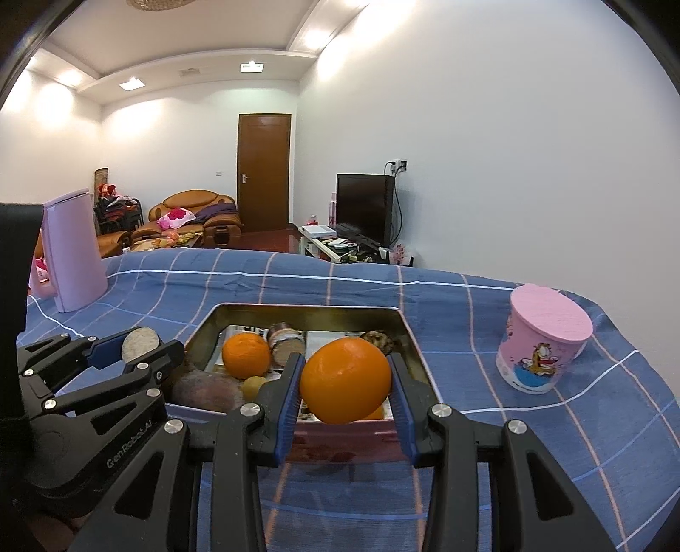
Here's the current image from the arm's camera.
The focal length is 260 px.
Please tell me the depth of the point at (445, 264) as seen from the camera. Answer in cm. about 130.1 centimetres
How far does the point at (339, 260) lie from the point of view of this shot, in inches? about 63.3 inches
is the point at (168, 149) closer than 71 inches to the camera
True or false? false
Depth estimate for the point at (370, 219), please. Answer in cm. about 165.4 centimetres
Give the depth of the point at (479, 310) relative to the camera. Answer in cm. about 29.7 centimetres
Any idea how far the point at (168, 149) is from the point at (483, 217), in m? about 4.368 metres
